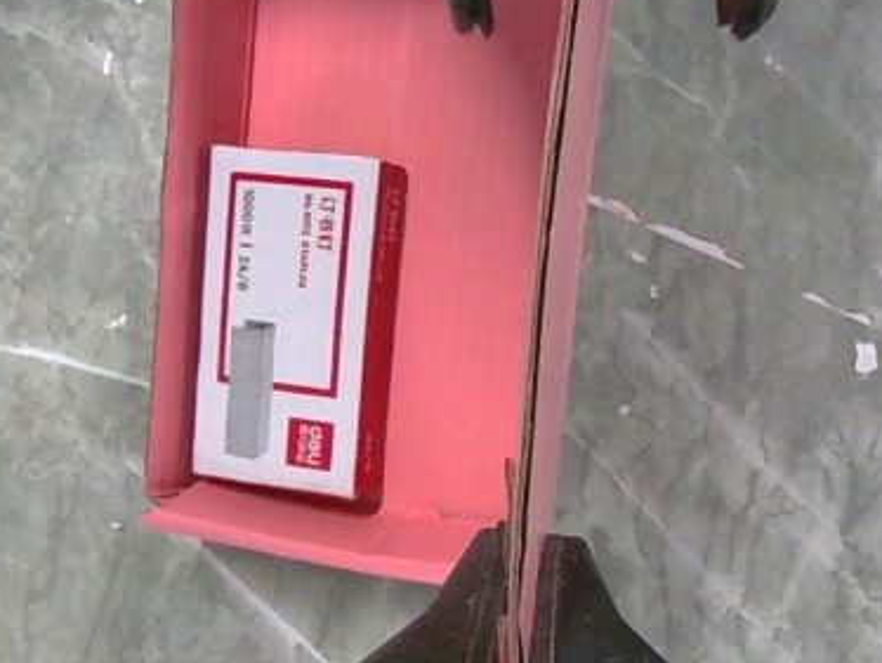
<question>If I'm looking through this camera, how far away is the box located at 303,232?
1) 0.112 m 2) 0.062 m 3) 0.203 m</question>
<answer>3)</answer>
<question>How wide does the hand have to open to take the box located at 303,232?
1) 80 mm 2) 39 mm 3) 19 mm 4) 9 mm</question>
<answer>2)</answer>
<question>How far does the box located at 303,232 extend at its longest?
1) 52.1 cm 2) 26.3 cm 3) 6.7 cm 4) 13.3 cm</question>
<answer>3)</answer>
